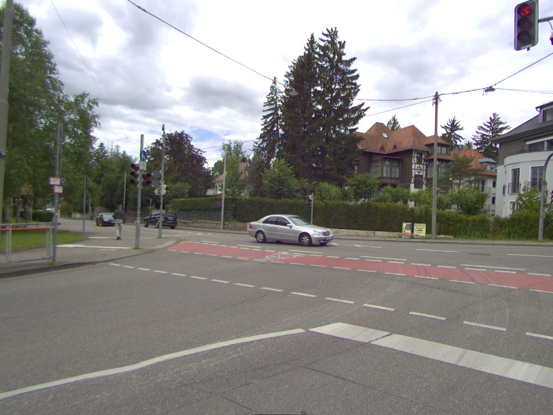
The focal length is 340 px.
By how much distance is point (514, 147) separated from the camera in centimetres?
3672

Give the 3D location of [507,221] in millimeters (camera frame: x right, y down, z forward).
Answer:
(16175, 931, 23752)

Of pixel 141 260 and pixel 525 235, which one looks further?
pixel 525 235

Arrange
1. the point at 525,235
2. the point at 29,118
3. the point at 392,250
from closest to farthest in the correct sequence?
the point at 392,250 → the point at 29,118 → the point at 525,235

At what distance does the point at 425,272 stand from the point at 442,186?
4098 cm

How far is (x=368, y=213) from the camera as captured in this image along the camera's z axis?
1080 inches

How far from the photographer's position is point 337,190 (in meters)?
36.0

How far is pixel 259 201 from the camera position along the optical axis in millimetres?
33032

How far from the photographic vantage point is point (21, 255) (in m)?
10.0

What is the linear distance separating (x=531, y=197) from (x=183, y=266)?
113 ft

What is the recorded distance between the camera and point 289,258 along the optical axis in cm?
1033

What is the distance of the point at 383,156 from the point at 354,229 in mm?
27769

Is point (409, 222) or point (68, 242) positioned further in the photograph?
point (409, 222)

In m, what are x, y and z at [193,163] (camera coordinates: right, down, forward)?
(-19.37, -9.80, 79.70)

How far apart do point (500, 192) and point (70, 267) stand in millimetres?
39222

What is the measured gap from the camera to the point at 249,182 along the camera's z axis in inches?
2749

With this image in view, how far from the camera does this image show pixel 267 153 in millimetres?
58854

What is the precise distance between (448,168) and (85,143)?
41.2 meters

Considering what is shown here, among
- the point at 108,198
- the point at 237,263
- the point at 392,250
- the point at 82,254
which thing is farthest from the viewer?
the point at 108,198

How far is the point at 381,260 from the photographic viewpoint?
32.8 feet

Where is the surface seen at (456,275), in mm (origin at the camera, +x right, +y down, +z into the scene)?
(4150, 1511, 7832)

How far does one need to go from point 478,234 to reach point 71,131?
2768 cm

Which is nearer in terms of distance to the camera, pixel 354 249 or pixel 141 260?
pixel 141 260
